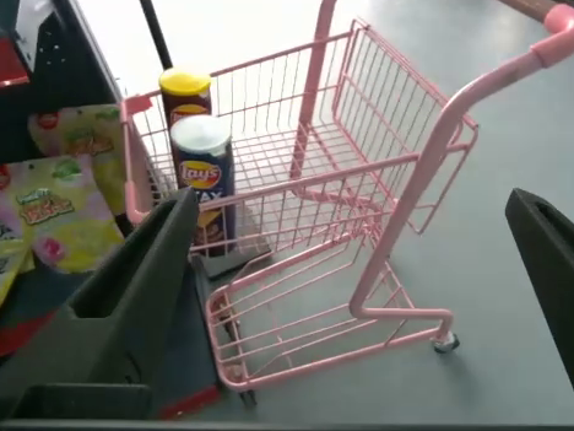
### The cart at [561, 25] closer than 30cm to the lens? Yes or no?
No

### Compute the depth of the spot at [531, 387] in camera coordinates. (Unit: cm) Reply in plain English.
Measured from the camera, the spot at [531, 387] is 104.3cm away.

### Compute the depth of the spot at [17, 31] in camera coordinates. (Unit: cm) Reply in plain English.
The z-distance from the camera to the spot at [17, 31] is 40.2cm.

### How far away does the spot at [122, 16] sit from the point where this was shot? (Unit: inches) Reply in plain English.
The distance between the lens and the spot at [122, 16] is 95.5in.

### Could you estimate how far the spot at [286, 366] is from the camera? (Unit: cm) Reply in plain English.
Along the camera's viewing axis, the spot at [286, 366] is 110.1cm out.

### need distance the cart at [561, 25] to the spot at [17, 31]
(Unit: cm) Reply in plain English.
The direct distance between the cart at [561, 25] and the spot at [17, 31] works out to 59.6cm.

